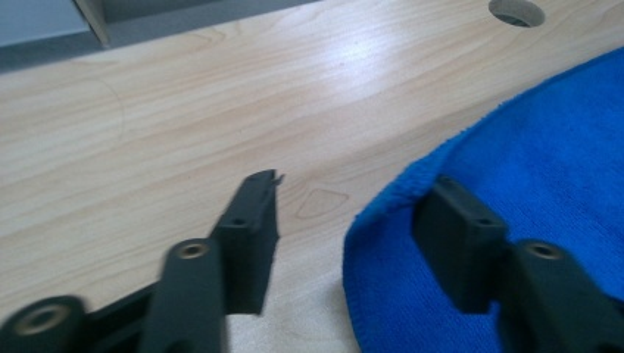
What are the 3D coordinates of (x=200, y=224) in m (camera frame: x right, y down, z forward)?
(-0.058, 0.025, 0.165)

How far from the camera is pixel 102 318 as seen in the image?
61mm

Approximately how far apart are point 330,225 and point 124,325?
0.11m

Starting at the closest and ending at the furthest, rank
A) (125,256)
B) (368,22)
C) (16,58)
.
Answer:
(125,256)
(368,22)
(16,58)

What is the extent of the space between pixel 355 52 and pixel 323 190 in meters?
0.13

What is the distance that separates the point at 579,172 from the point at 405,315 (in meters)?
0.14

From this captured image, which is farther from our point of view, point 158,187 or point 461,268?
point 158,187

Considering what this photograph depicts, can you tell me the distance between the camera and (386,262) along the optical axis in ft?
0.48

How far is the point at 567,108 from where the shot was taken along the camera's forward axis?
213mm

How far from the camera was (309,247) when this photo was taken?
0.525 feet

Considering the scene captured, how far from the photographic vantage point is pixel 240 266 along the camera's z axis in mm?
74

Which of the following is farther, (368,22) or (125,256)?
(368,22)

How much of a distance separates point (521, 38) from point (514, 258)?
0.27 meters

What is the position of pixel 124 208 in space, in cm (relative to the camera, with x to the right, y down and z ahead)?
(-10.0, 1.7, 16.9)

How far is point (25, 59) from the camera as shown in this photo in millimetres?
1085

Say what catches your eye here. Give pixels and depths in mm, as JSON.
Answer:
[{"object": "blue cloth", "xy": [530, 161], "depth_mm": 190}]

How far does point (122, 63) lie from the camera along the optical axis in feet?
0.76

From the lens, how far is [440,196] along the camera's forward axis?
3.32 inches
